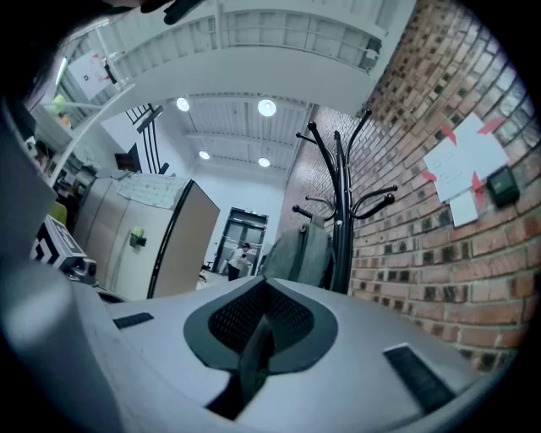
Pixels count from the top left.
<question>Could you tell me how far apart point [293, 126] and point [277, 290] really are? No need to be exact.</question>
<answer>4615 mm.</answer>
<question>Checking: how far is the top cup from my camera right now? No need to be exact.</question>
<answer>Not in frame.</answer>
